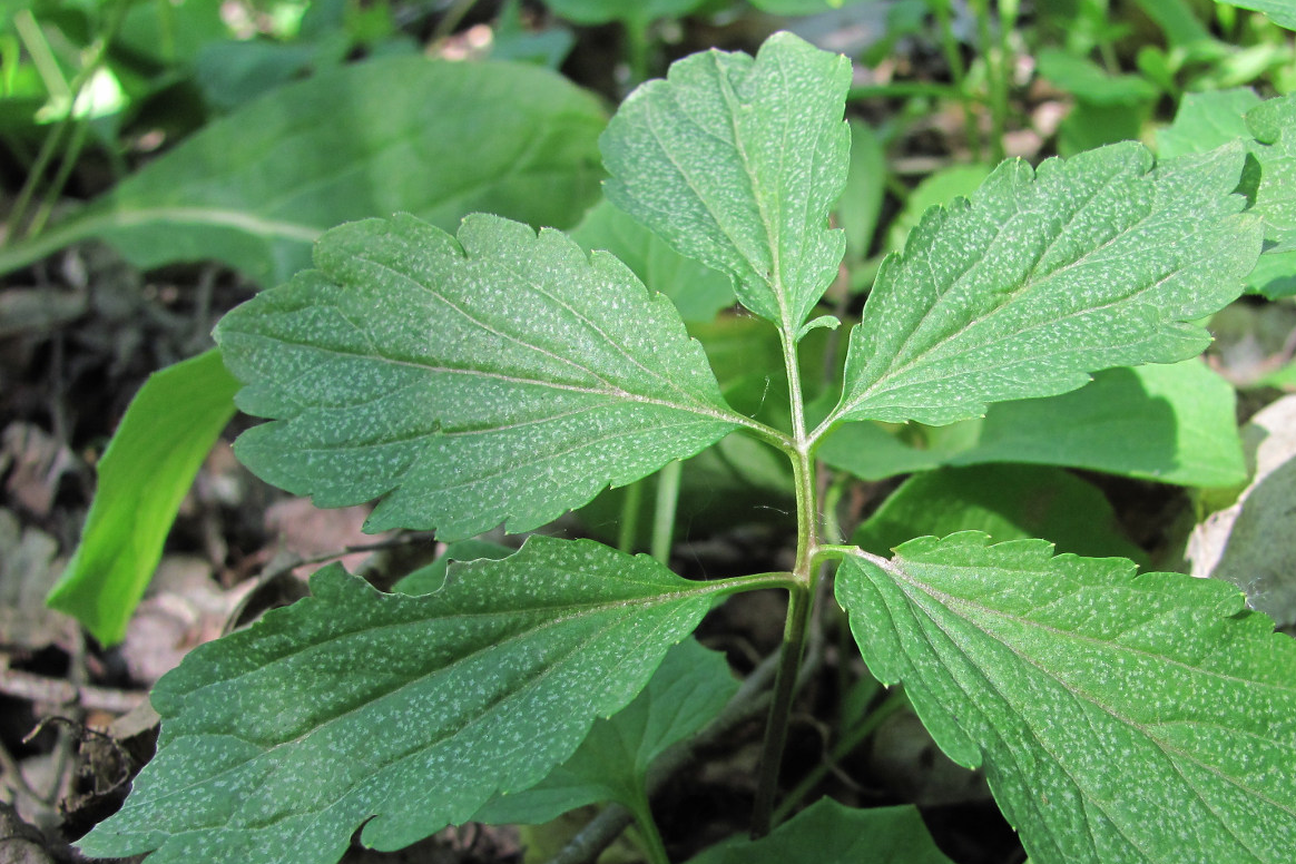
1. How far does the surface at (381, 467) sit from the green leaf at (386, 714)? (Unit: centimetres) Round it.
3cm
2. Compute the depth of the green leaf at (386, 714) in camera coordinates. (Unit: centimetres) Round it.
14cm
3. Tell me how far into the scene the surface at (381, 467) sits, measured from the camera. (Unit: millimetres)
147mm
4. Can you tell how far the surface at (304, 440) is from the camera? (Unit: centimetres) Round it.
15cm
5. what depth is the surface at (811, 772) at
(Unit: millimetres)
201mm
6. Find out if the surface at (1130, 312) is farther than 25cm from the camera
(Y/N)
N
